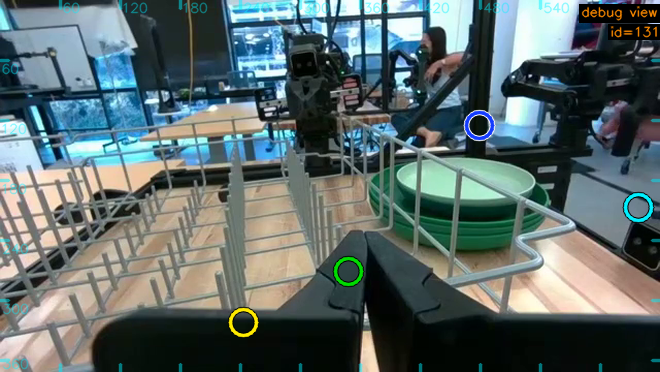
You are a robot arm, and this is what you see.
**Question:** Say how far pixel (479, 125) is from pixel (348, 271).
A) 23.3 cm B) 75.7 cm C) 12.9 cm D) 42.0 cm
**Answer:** B

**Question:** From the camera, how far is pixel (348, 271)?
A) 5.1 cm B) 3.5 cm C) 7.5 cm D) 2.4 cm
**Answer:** C

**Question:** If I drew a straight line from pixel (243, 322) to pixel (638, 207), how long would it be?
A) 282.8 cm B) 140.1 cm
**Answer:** A

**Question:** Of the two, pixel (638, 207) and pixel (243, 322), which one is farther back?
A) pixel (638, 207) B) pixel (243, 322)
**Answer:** A

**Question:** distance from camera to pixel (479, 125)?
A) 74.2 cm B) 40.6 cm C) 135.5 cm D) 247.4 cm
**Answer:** A

